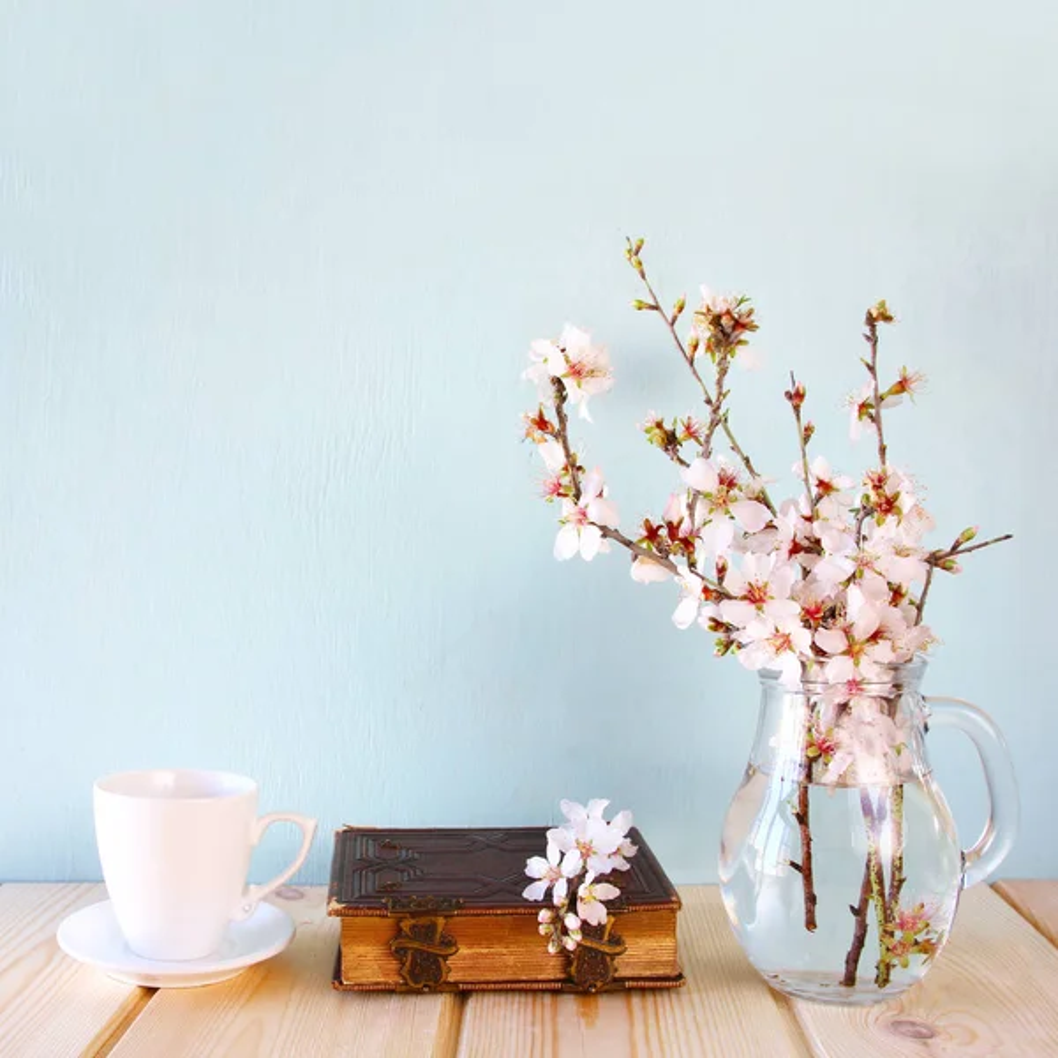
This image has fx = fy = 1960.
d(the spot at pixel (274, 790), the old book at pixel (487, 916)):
0.218 m
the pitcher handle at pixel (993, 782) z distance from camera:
0.970 m
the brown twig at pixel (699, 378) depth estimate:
0.925 m
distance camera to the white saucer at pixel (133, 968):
0.928 m
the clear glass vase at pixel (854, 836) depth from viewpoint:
0.917 m
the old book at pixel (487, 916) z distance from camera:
0.928 m
